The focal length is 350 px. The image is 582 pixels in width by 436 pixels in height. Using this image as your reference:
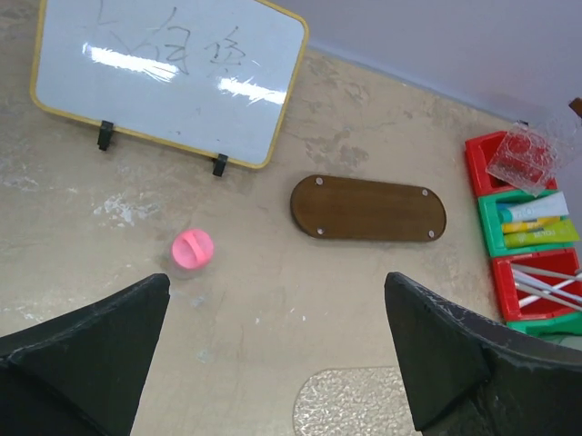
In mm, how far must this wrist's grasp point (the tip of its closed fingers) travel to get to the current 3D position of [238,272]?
358

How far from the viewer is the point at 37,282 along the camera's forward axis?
398 millimetres

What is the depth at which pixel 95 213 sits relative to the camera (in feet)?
1.436

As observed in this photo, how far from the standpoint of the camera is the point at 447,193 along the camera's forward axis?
2.310 ft

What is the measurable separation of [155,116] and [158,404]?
1.170 feet

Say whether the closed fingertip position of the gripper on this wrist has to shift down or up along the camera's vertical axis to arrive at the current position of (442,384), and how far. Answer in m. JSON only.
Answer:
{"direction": "down", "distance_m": 0.018}

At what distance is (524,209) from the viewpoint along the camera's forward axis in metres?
0.688

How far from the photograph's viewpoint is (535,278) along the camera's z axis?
27.25 inches

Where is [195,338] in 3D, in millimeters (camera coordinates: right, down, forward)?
(-129, 151, 454)

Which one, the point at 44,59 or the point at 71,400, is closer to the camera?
the point at 71,400

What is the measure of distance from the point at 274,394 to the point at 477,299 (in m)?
0.436

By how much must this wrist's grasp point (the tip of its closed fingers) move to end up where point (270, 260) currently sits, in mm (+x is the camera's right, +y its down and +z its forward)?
(-29, 32, 371)

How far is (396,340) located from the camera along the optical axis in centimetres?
13.0

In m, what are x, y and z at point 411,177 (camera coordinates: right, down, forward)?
(0.220, -0.083, 0.672)

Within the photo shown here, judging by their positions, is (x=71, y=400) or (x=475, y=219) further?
(x=475, y=219)

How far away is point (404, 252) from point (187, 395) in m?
0.409

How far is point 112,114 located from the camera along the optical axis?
0.436 metres

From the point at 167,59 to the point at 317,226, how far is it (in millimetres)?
300

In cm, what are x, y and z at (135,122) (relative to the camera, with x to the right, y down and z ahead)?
(-20.3, -12.6, 44.7)

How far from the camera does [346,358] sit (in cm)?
53.4

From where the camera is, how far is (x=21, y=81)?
434mm

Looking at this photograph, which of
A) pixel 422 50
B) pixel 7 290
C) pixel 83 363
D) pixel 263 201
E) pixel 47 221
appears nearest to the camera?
pixel 83 363

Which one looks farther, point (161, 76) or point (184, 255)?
point (161, 76)

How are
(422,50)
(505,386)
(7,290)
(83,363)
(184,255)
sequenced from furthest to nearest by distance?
1. (422,50)
2. (7,290)
3. (184,255)
4. (83,363)
5. (505,386)

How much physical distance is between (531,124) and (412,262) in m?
0.550

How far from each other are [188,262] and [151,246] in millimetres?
134

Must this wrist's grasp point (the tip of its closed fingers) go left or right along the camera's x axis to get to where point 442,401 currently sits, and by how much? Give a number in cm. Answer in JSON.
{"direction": "right", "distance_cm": 4.7}
